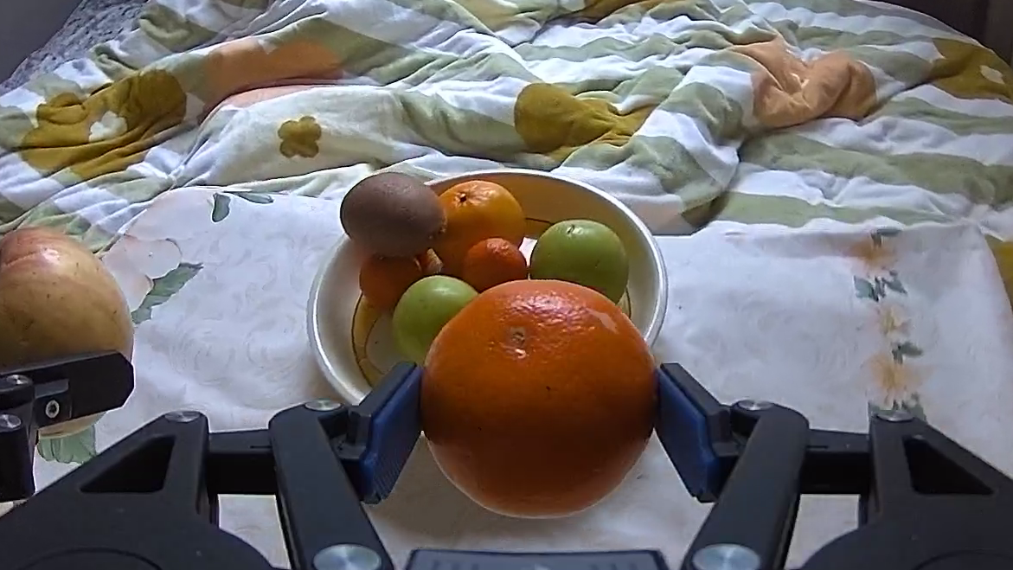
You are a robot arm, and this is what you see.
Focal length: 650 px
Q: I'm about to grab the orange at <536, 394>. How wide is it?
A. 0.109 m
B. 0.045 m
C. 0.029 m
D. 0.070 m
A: B.
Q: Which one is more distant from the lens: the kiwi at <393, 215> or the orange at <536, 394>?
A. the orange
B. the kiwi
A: B.
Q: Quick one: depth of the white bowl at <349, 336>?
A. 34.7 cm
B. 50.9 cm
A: A.
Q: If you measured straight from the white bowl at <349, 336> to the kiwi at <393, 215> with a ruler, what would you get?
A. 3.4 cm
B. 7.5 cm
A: B.
